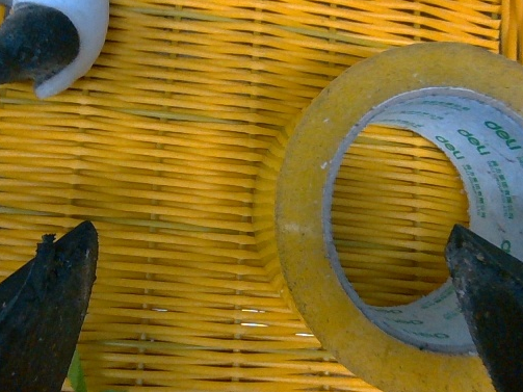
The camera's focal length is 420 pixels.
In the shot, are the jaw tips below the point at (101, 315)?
no
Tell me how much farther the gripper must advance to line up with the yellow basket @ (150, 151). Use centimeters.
approx. 7 cm
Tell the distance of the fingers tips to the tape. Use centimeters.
approx. 8 cm
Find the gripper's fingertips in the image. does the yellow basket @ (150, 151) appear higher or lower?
higher
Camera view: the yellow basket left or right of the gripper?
left
